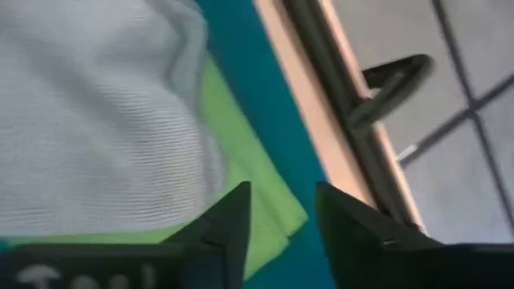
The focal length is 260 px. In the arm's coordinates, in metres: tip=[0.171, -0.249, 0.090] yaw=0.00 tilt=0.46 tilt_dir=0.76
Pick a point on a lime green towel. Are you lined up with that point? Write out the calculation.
Lime green towel: at (279, 216)
Spot straight below the gripper: (231, 165)
Offset right in the image: about 0.037 m
Offset up in the image: about -0.041 m
Image right, in the arm's axes = (cos(yaw), sin(yaw)) = (cos(0.00), sin(0.00)) = (1.000, 0.000)
Image up, in the arm's axes = (-sin(yaw), cos(yaw)) = (0.000, 1.000)
Move = offset right * image right + offset up * image up = 0.037 * (1.000, 0.000) + (-0.041) * (0.000, 1.000) = (0.037, -0.041) m
New position = tip + move = (0.171, -0.249) + (0.037, -0.041) = (0.208, -0.290) m
Distance to move = sqrt(0.037^2 + (-0.041)^2) = 0.055 m
Lined up (within 0.02 m)? 0.055 >= 0.02, so no
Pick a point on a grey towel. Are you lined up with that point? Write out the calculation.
Grey towel: at (111, 161)
Spot straight below the gripper: (231, 165)
Offset right in the image: about -0.077 m
Offset up in the image: about 0.006 m
Image right, in the arm's axes = (cos(yaw), sin(yaw)) = (cos(0.00), sin(0.00)) = (1.000, 0.000)
Image up, in the arm's axes = (-sin(yaw), cos(yaw)) = (0.000, 1.000)
Move = offset right * image right + offset up * image up = -0.077 * (1.000, 0.000) + 0.006 * (0.000, 1.000) = (-0.077, 0.006) m
New position = tip + move = (0.171, -0.249) + (-0.077, 0.006) = (0.094, -0.243) m
Distance to move = sqrt((-0.077)^2 + 0.006^2) = 0.077 m
Lined up (within 0.02 m)? 0.077 >= 0.02, so no
